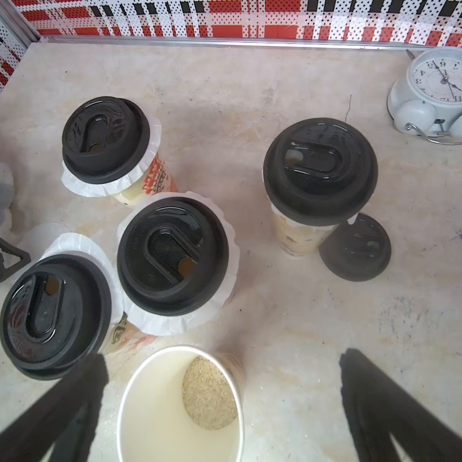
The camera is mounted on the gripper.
The Euclidean distance from the gripper fingertips to the uncovered cup located at (x=159, y=435) is 0.17 metres.
Distance from the claw tips to the black lid located at (x=321, y=170) is estimated at 0.16 metres.
The left/right gap between the gripper fingers and the white alarm clock measures 0.30 metres right.
The remaining forward travel before the fingers are even with the white alarm clock is 0.33 metres.
In the gripper frame, the white alarm clock's up/down displacement from the approach line is 0.07 metres up.
